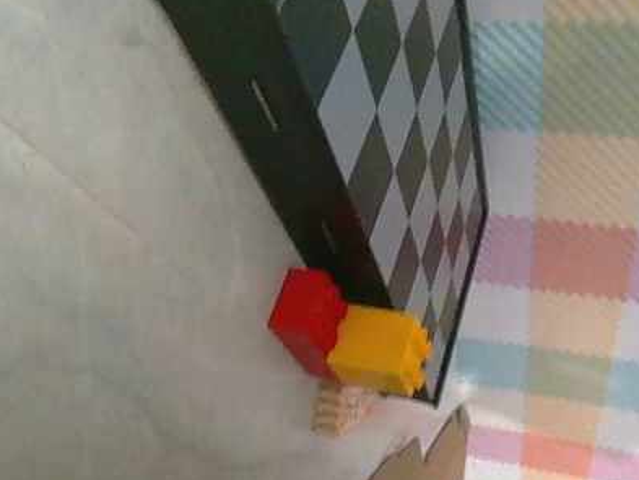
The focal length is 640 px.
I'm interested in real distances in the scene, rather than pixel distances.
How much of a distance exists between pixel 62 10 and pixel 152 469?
0.149 m

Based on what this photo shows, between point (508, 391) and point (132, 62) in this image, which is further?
point (508, 391)

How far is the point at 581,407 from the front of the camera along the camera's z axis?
0.701 m

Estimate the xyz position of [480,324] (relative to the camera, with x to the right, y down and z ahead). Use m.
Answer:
(0.173, 0.091, 0.670)

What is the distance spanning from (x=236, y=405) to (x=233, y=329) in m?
0.036

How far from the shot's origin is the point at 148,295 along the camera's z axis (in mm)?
215

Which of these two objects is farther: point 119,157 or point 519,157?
point 519,157

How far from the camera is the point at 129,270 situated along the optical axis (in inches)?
8.10

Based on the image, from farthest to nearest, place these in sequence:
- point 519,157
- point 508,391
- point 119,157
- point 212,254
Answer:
point 508,391
point 519,157
point 212,254
point 119,157

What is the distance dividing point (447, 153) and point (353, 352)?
0.483 ft

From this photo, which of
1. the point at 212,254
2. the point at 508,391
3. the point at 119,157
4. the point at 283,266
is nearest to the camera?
the point at 119,157

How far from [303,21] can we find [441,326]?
28.0 cm

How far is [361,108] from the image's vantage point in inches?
10.06

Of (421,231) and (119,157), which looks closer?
(119,157)

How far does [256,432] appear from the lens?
0.965ft

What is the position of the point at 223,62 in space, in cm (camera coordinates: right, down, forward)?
(-3.0, -5.7, 21.4)

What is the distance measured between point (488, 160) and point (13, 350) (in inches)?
17.04

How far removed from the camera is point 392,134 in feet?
0.956

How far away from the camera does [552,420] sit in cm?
73.9

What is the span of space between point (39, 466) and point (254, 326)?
0.116 metres

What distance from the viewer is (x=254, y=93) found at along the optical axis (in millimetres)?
222

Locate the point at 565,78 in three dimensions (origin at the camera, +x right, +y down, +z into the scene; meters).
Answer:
(0.179, -0.117, 0.459)

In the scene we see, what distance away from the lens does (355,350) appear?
307 millimetres
